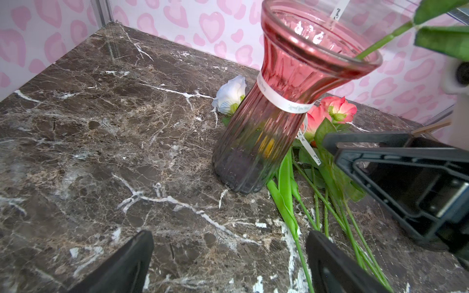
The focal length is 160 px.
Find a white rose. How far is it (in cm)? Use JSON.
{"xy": [232, 92], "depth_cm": 30.5}
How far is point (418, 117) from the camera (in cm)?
63.7
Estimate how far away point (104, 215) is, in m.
0.20
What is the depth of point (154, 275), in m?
0.19
